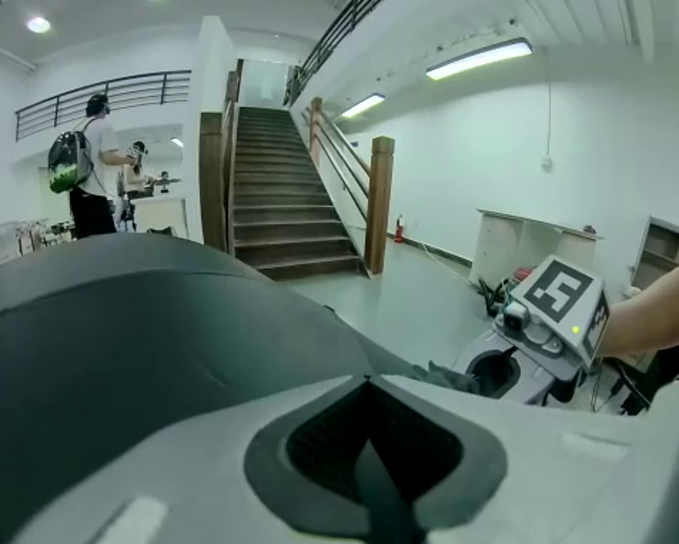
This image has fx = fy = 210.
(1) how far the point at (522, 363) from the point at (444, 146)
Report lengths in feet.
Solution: about 10.2 feet
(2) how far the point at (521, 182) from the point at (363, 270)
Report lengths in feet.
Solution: about 6.3 feet
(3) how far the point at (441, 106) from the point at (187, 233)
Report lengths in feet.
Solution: about 10.6 feet
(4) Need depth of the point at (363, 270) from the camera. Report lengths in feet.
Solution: about 7.3 feet
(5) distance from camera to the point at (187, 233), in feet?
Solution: about 4.8 feet
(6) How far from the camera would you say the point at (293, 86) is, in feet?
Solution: about 13.8 feet
